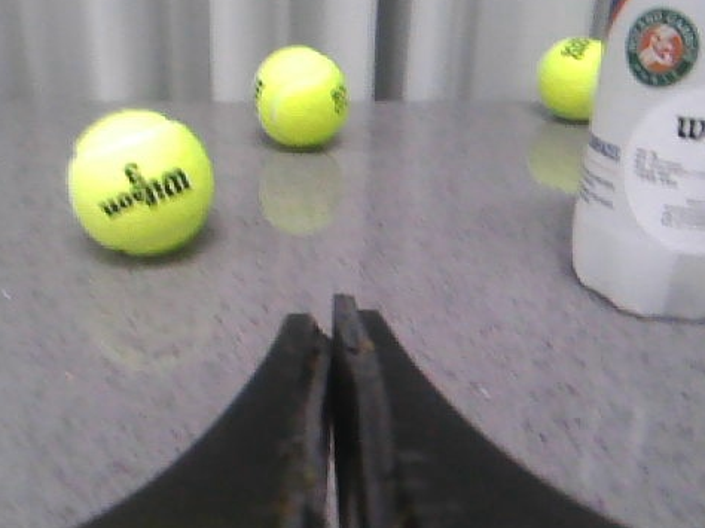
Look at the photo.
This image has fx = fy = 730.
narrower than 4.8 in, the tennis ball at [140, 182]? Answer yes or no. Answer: yes
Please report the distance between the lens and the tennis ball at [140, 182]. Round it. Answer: Roughly 0.33 m from the viewpoint.
